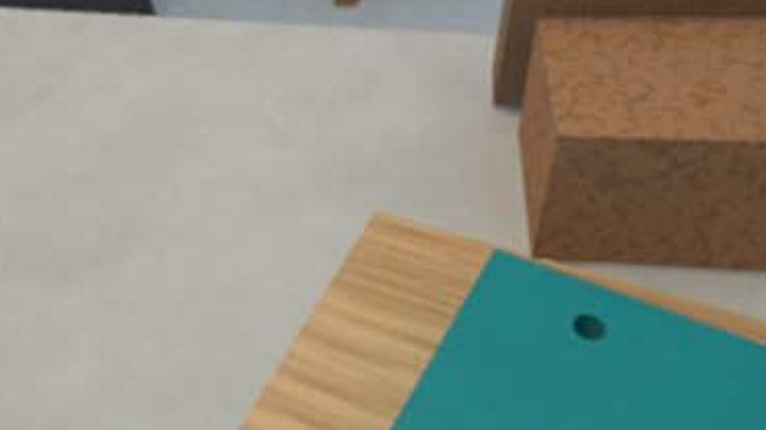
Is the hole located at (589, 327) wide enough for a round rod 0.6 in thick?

Nope.

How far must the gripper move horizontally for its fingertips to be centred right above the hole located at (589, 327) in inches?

3.3 in.

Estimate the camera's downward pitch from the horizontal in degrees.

44°.

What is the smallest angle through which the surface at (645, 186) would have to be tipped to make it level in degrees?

90°.

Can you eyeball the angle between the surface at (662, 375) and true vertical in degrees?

90°.

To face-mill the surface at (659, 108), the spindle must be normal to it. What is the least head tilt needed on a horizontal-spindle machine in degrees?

90°.

